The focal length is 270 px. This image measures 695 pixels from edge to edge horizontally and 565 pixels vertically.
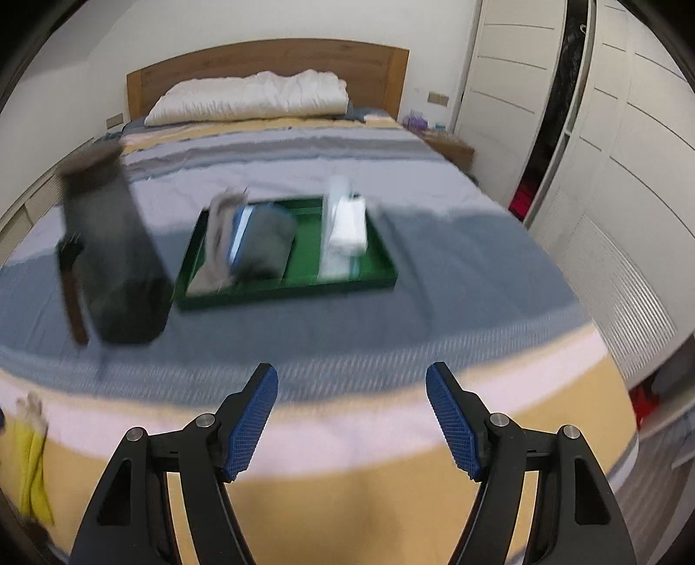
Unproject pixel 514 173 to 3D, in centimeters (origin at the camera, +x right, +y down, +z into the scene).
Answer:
(92.5, -69.4, 120.7)

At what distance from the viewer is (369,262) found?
0.41 meters

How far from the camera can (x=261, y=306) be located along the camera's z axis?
1.100 ft

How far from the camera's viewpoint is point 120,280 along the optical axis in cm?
32.7

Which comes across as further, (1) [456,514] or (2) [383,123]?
(2) [383,123]

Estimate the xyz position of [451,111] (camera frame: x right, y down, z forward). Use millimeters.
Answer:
(712, -1306, 1492)

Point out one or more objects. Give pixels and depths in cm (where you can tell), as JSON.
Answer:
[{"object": "pale grey cloth", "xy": [217, 235], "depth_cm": 37.8}, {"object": "dark lid", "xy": [91, 158]}, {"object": "green tray", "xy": [382, 278], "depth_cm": 36.9}, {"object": "yellow cloth", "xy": [35, 456]}, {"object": "white folded cloth", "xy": [348, 226], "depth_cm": 39.2}]

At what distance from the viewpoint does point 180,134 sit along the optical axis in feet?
2.99

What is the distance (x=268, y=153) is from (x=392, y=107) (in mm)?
1144

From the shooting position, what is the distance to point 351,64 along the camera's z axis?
1.15m

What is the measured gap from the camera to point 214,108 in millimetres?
918

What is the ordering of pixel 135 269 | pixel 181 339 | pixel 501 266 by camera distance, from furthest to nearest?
pixel 501 266
pixel 135 269
pixel 181 339

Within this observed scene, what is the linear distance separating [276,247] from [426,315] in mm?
223

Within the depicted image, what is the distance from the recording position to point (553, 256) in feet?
3.57

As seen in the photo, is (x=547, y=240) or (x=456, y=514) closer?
(x=456, y=514)

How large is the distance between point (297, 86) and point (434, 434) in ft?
4.55

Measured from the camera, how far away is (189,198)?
1.665 feet

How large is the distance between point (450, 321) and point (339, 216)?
22.7 centimetres
